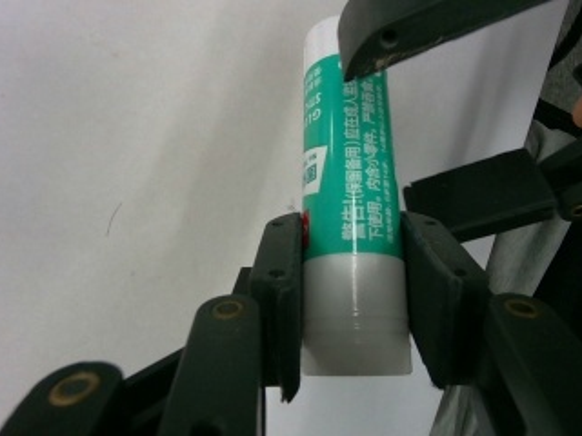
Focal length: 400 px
Query: How much is the width of the glue stick @ column 357, row 326?
Result: 2.0 centimeters
Query: how long the glue stick @ column 357, row 326 is?
A) 6.4 centimeters
B) 12.9 centimeters
Result: A
